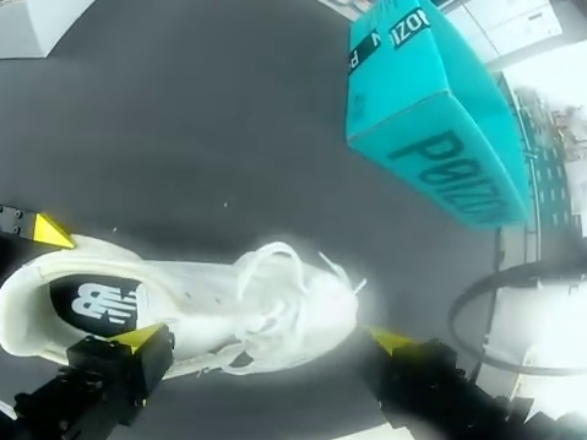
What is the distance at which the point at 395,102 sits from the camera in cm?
23.8

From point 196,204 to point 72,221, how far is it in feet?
0.393

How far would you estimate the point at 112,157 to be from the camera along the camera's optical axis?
0.189 meters

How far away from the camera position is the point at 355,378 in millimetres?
293

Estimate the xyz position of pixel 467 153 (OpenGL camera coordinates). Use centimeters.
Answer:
(20.9, 8.1, -25.1)

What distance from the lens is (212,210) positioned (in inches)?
9.06

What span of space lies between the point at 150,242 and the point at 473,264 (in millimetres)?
617

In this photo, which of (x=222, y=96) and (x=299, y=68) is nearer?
(x=222, y=96)

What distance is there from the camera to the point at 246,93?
0.855 feet

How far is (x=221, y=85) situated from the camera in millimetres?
247

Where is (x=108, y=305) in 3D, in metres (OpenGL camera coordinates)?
(-0.132, -0.061, -0.144)

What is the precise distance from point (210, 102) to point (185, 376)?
277 millimetres

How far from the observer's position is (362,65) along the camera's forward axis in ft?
1.018

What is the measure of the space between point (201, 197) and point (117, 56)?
0.196 meters

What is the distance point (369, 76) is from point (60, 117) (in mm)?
359

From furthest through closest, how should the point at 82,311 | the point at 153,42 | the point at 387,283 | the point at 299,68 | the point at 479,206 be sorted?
the point at 479,206 > the point at 387,283 > the point at 299,68 > the point at 153,42 > the point at 82,311

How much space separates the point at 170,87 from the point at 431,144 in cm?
29.1

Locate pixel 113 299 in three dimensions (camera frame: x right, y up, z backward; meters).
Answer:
(-0.128, -0.056, -0.146)

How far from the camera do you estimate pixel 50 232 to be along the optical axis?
127 millimetres

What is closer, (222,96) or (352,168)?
(222,96)

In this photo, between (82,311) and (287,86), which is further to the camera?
(287,86)

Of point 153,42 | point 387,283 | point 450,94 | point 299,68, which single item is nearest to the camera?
point 450,94

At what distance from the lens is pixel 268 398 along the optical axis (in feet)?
0.768
